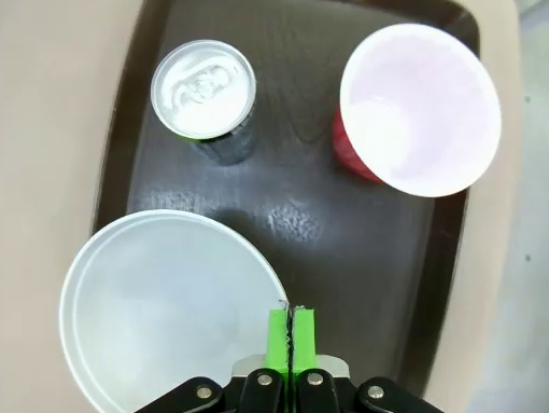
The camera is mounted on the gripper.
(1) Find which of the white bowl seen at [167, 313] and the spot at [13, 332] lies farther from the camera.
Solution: The spot at [13, 332]
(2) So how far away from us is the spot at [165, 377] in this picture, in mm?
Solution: Around 182 mm
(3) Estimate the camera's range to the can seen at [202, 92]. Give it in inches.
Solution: Around 7.4 in
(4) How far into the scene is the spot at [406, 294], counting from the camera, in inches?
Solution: Around 12.3 in
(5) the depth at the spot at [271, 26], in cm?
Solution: Around 30.6 cm
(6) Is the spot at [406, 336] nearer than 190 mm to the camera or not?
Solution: No
